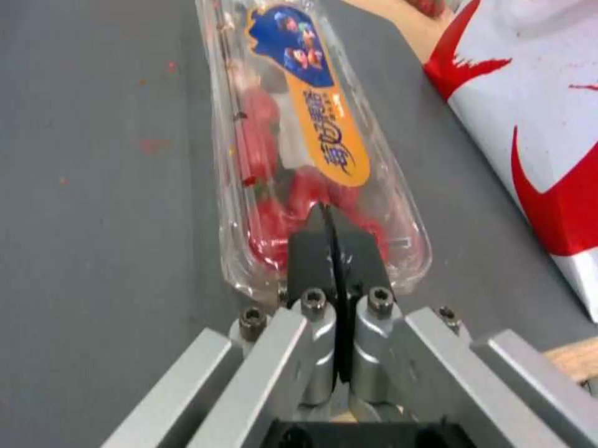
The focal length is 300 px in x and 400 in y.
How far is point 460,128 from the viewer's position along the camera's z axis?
331 mm

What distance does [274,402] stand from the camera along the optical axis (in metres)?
0.07

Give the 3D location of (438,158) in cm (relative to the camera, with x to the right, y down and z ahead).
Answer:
(12.8, -4.7, 27.5)

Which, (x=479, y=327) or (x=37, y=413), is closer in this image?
(x=37, y=413)

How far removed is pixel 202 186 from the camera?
0.16 metres

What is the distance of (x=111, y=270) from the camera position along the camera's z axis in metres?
0.12

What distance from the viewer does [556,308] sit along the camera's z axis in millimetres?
226

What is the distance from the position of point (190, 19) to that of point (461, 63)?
0.28 meters

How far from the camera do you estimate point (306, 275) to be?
10.2cm

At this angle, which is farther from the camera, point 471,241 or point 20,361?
point 471,241

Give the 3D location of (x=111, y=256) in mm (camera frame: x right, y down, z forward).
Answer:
(-78, 9, 126)

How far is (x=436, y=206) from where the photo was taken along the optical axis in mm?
234

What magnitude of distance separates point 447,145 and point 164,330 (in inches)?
11.06

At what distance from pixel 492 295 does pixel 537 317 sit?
39 millimetres

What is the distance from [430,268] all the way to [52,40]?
0.25 meters

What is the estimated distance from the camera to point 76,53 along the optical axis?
17.6 centimetres

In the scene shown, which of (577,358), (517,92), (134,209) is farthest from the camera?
(517,92)

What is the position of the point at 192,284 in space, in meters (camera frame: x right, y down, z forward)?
(-0.046, 0.019, 0.133)

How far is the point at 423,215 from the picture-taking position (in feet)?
0.73

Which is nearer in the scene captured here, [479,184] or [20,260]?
[20,260]

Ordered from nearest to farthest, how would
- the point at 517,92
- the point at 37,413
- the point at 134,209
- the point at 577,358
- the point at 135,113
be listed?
the point at 37,413
the point at 134,209
the point at 135,113
the point at 577,358
the point at 517,92

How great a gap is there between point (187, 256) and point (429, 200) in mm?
182

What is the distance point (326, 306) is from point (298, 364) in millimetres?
20
